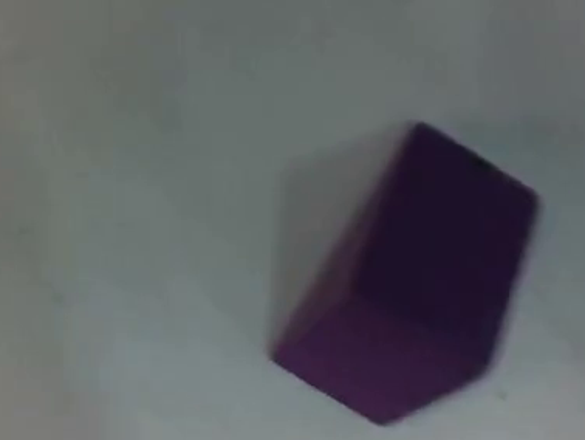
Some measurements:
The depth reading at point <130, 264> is 19.5 cm.
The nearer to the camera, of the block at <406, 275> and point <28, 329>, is the block at <406, 275>.
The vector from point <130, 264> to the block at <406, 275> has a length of 5.9 cm.
